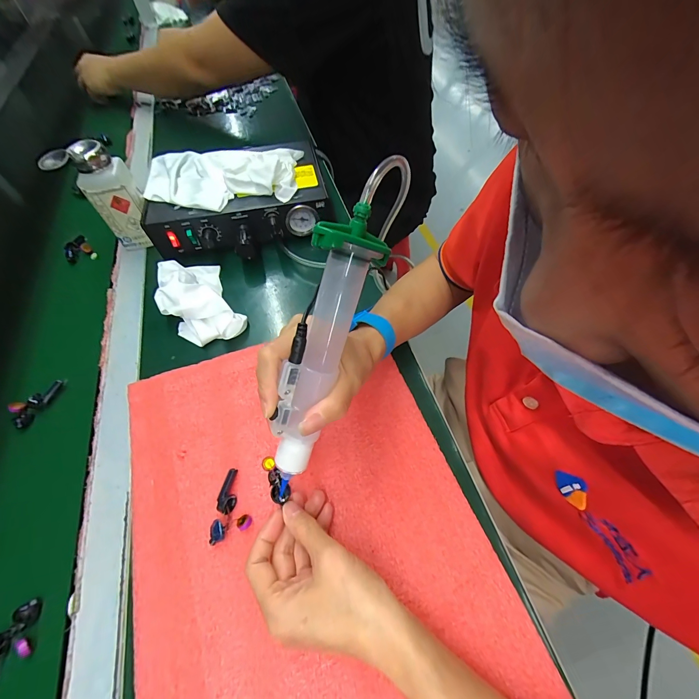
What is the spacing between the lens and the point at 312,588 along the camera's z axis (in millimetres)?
200

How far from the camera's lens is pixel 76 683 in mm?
226

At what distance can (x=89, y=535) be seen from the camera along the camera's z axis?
0.893 feet

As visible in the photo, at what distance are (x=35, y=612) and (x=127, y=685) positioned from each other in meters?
0.092

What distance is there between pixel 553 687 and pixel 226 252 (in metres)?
0.524

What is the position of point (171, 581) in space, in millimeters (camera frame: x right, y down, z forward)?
(-135, 176, 248)

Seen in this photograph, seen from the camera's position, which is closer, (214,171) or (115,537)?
(115,537)

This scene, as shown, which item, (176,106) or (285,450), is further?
(176,106)

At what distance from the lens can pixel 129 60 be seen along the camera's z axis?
0.568 metres

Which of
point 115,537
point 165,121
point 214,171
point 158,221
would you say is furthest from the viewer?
point 165,121

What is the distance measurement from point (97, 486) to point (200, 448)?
9.6 cm

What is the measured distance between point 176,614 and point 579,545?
0.302 meters

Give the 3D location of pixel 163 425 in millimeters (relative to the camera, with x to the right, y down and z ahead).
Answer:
(-178, 73, 312)

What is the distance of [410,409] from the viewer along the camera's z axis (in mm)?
318

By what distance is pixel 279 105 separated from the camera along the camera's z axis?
2.289 feet

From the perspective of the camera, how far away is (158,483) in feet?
0.936

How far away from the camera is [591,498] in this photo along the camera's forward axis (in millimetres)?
220

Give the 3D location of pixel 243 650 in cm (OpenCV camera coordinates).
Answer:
(-7.4, 21.0, 22.8)

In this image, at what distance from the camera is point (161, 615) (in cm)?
23.8

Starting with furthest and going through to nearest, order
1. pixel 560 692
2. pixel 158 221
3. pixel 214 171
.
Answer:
pixel 214 171 → pixel 158 221 → pixel 560 692

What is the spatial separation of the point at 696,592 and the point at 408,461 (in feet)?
0.591

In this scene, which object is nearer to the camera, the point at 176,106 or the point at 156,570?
the point at 156,570
